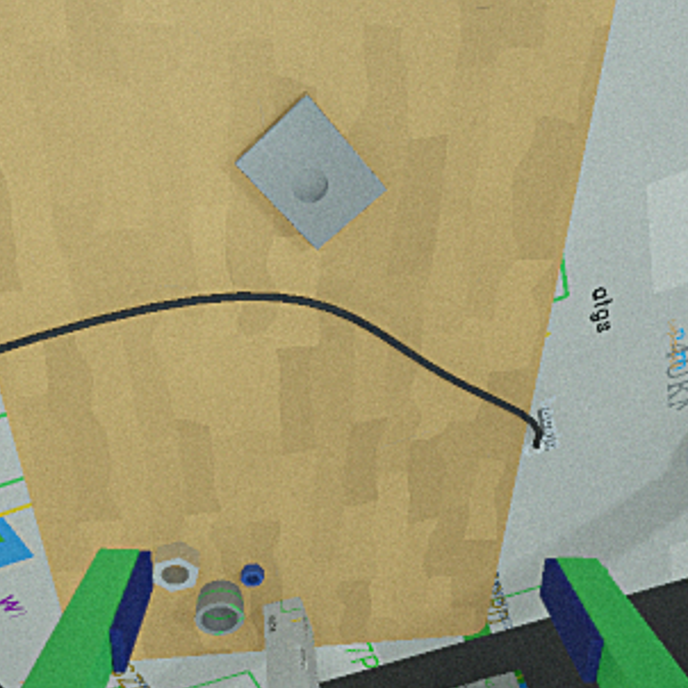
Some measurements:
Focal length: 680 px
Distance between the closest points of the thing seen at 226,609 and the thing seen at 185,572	1.7 centimeters
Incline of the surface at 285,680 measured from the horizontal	90°
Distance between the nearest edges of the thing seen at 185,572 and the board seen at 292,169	25.1 centimeters
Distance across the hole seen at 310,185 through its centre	1.9 centimeters
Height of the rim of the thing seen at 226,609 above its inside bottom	2.1 centimeters
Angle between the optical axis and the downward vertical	31°
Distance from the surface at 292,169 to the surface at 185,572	31.4 centimeters
